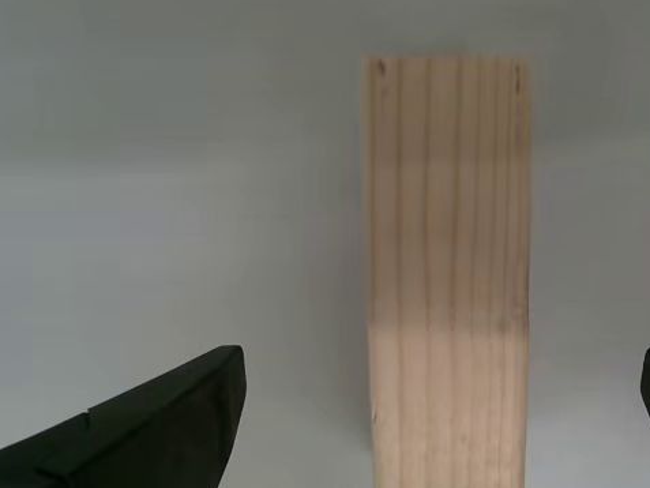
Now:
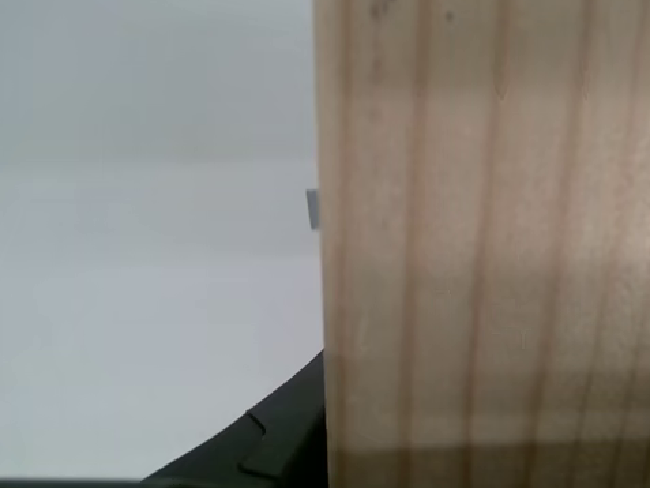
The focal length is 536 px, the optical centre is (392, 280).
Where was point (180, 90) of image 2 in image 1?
out of view
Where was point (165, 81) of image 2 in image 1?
out of view
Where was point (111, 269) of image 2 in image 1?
out of view
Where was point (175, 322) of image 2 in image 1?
[116, 171]
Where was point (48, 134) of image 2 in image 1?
out of view
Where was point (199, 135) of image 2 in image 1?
out of view
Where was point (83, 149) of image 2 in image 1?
out of view
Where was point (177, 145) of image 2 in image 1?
out of view
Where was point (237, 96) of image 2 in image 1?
out of view
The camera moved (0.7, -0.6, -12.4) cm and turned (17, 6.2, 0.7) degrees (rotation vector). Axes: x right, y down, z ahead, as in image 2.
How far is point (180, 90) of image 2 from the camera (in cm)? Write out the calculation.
In image 1: out of view, so can't triangulate
Depth ≈ 30.5 cm
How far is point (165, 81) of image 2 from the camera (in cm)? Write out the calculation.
In image 1: out of view, so can't triangulate
Depth ≈ 30.5 cm
